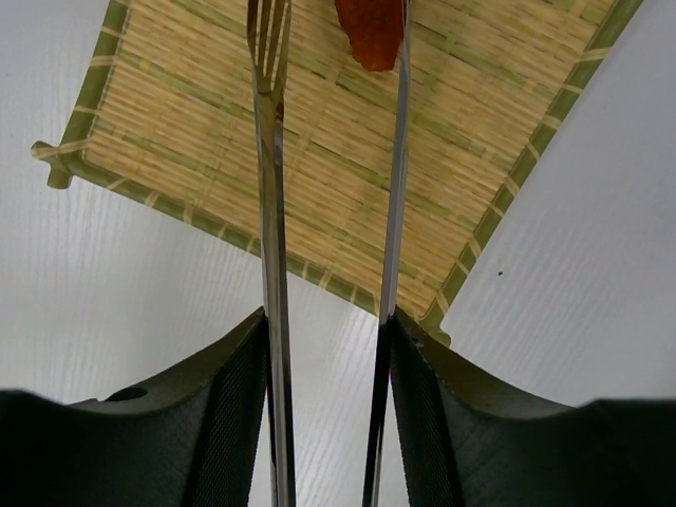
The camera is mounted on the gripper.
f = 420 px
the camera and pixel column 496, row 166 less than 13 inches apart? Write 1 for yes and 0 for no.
1
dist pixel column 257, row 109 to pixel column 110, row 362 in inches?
Just about 7.3 inches.
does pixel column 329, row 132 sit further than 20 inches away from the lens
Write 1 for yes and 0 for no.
0
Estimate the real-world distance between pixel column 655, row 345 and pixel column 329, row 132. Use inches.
About 8.4 inches.
